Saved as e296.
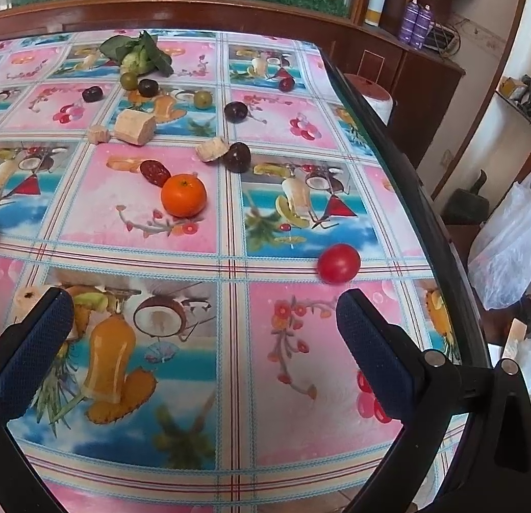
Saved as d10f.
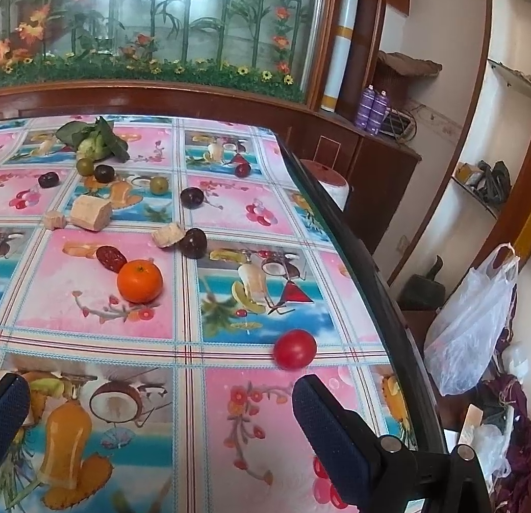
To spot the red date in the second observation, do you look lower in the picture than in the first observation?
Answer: yes
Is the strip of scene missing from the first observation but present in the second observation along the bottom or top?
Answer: top
